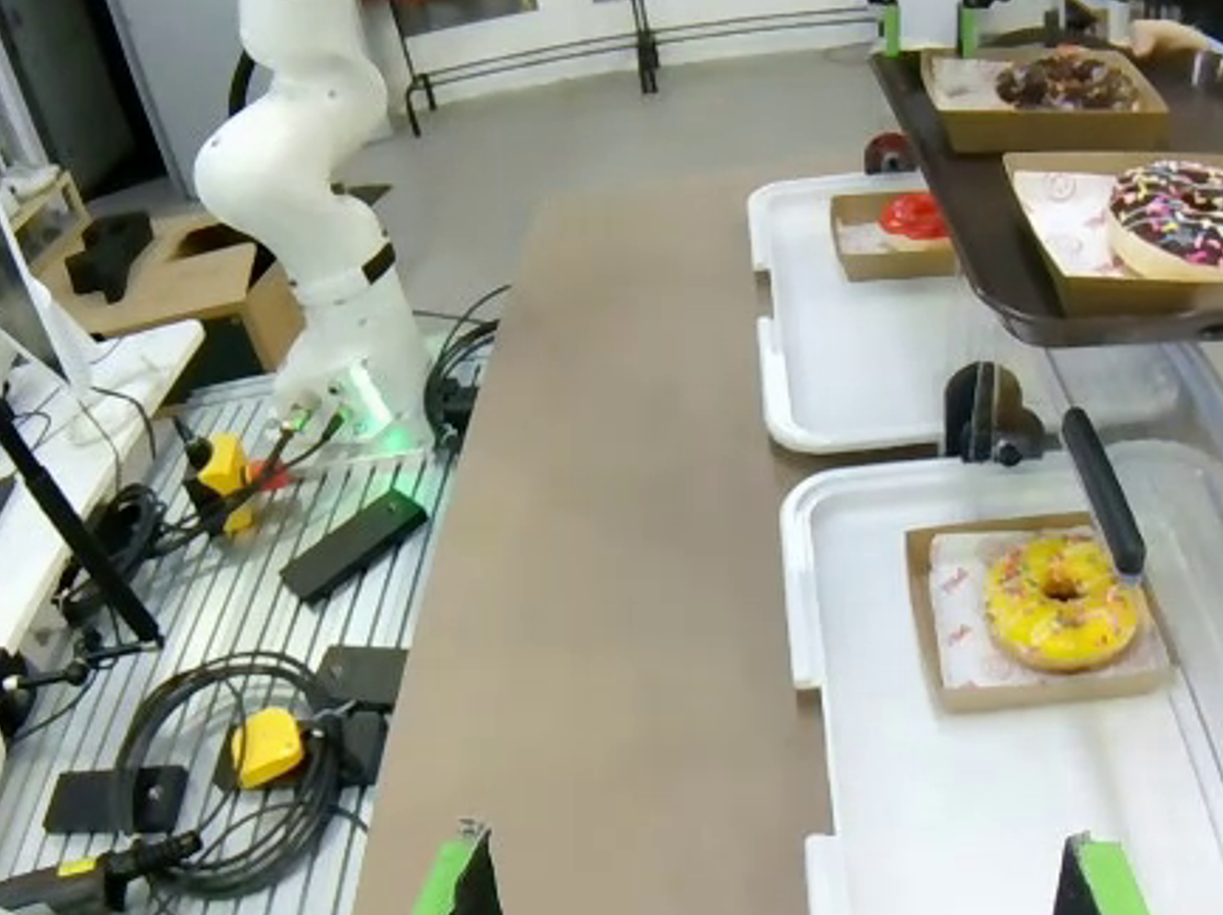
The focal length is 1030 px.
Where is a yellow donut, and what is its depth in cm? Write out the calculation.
Position in the image: (1057, 605)
Opposite edges: (987, 604), (1134, 604)
Apparent span = 1134 - 987 = 147 px
Real span: about 8.8 cm
Distance = focal length * real span / apparent span = 1030 * 8.8 / 147 = 61.7 cm
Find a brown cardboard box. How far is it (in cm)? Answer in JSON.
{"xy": [1139, 670], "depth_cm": 55.1}
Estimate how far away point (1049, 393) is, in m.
0.741
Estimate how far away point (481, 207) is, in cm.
311.4
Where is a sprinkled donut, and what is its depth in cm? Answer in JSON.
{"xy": [1196, 224], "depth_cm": 45.4}
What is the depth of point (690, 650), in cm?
63.1
